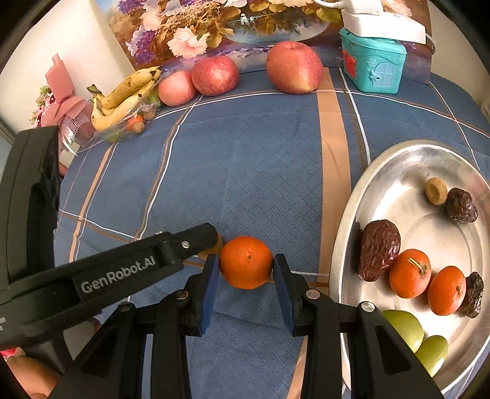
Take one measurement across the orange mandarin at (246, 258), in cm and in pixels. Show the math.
Physical size ≈ 3.7 cm
Edges: (246, 235), (246, 289)
Size in pixels = 289 - 235 = 54 px
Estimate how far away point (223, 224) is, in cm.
17.0
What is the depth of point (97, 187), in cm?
29.1
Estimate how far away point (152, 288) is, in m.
0.170
